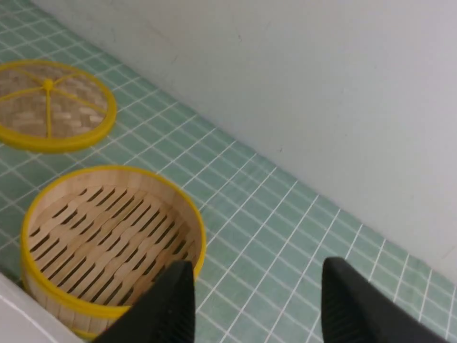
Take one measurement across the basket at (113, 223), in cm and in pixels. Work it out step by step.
Real span ~ 23.4 cm
Edges: (25, 288), (185, 194)
Apparent span = sqrt((185 - 25)**2 + (288 - 194)**2) = 186 px
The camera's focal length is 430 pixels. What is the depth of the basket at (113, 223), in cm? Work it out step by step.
Distance = focal length * real span / apparent span = 430 * 23.4 / 186 = 54.1 cm
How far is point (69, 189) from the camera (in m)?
0.597
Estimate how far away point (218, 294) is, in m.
0.607
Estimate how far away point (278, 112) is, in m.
0.784
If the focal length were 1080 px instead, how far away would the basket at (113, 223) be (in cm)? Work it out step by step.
Distance = focal length * real span / apparent span = 1080 * 23.4 / 186 = 135.9 cm
